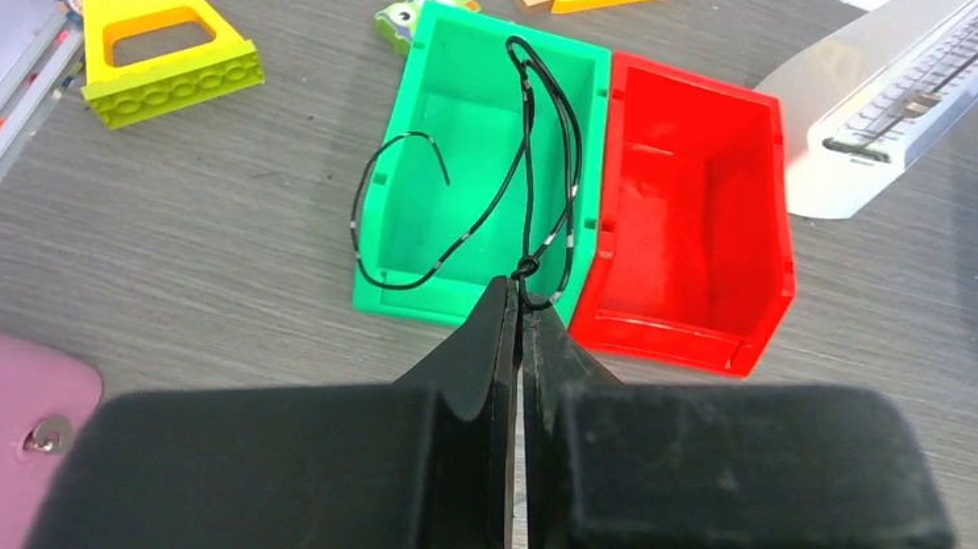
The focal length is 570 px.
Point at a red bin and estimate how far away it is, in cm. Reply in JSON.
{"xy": [689, 292], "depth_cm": 39.4}
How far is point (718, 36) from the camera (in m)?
0.501
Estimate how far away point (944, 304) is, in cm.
44.7
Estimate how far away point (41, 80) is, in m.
0.362
